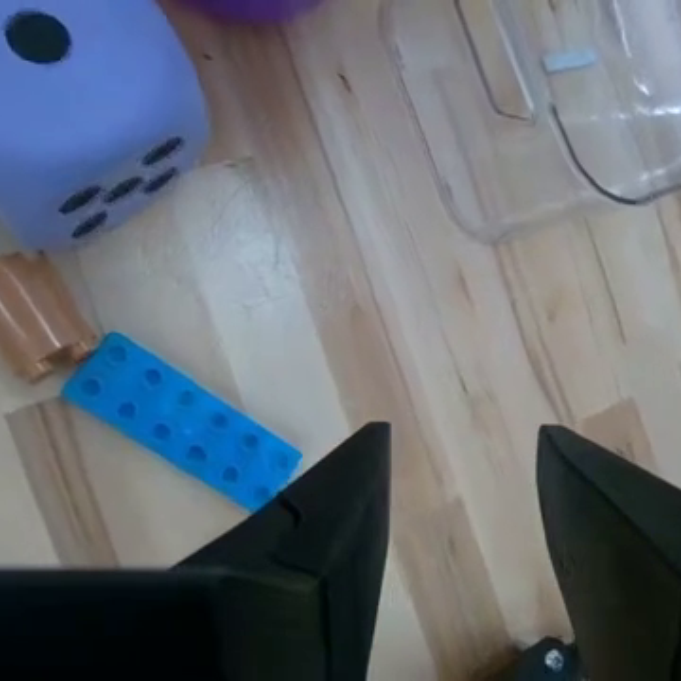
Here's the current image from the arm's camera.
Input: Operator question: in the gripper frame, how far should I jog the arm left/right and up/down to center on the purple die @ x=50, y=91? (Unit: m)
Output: left by 0.118 m / up by 0.062 m
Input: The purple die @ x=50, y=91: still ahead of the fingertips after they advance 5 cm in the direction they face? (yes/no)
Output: yes
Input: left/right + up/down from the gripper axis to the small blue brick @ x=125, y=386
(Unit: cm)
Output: left by 12.5 cm / down by 4.8 cm
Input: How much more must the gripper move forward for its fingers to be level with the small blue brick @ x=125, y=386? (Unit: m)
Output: 0.129 m
